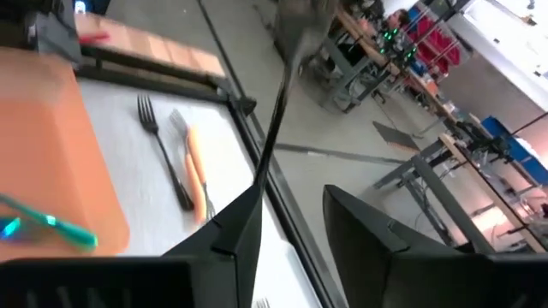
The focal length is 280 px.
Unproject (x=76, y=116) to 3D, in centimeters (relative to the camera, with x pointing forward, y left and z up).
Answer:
(35.9, 25.4, 4.5)

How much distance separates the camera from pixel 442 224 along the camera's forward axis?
266.9 cm

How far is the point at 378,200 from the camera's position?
9.264 ft

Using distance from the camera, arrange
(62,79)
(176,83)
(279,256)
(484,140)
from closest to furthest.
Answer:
(62,79), (279,256), (176,83), (484,140)

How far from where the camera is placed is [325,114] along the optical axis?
337.8cm

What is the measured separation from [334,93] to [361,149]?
760 mm

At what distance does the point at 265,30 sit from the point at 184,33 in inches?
67.00

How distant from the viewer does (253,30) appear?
363.6cm

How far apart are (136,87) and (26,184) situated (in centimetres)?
23.9

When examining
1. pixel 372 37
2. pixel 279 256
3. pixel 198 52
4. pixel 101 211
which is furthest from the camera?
pixel 372 37

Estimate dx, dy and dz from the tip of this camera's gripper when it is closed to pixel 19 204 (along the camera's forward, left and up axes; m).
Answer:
(0.167, 0.262, -0.034)

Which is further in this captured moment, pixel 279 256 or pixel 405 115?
pixel 405 115

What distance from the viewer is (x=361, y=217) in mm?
76

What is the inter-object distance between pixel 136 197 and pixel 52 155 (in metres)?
0.10

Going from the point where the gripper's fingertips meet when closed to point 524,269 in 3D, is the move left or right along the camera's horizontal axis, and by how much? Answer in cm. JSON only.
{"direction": "right", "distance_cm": 2.2}

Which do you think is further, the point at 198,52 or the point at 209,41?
the point at 209,41

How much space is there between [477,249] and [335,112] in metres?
2.12

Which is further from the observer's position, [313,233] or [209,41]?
[209,41]

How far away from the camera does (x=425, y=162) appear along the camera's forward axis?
8.781ft

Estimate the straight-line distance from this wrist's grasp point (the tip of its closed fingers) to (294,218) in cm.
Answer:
40.5

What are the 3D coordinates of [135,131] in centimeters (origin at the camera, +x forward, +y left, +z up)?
(42.4, 20.8, 3.1)

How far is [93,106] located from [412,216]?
3294 mm

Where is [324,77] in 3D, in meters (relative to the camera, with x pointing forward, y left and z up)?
(3.748, -0.694, 0.996)

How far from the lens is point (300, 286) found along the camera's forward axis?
42.4cm

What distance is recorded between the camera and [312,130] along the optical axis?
2.89 meters

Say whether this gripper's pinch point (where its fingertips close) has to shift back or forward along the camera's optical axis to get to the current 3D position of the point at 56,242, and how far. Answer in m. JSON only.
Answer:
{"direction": "forward", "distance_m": 0.168}

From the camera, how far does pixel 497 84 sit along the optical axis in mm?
4534
